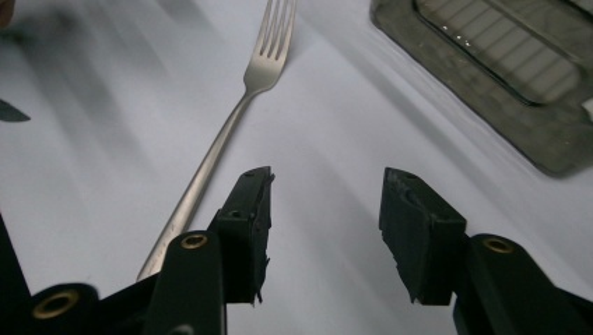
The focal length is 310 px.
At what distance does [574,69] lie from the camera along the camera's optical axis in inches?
6.82

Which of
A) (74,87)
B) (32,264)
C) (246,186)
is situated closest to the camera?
(246,186)

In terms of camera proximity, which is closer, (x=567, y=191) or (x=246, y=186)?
(x=246, y=186)

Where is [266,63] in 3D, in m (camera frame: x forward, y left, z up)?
(0.201, 0.020, 0.069)

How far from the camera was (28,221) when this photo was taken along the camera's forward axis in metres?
0.188

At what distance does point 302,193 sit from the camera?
0.559 ft

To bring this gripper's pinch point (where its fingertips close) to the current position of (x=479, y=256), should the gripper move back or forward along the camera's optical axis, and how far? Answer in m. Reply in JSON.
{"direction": "back", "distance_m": 0.050}

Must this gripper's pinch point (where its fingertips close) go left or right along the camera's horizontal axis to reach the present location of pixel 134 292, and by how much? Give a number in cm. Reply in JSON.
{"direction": "left", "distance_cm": 4.1}

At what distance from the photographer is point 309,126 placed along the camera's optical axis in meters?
0.183

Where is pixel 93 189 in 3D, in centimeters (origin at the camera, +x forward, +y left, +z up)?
(19.0, 12.8, -1.4)

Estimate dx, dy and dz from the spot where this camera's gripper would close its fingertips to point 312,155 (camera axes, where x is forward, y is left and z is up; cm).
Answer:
(6.4, -0.1, 1.3)

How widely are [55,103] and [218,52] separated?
0.404ft

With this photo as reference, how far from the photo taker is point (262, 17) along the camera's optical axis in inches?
8.47

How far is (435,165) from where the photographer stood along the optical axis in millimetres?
166

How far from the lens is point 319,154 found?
0.176 m

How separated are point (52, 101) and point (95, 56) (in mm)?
44

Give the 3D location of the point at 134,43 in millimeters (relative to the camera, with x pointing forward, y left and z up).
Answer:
(224, 119, 92)

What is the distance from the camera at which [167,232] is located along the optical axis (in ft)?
0.571

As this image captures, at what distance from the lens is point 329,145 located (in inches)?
6.98

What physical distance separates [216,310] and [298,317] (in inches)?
4.56

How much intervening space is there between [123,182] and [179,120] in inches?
2.03

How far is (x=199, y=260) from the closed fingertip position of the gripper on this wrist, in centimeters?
6.1

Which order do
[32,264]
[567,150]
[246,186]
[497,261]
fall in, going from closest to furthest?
[497,261]
[246,186]
[567,150]
[32,264]

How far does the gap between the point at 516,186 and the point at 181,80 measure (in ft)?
0.695

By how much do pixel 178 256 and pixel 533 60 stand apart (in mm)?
217

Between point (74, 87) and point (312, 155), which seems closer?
point (312, 155)

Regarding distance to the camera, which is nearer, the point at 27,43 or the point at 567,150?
the point at 567,150
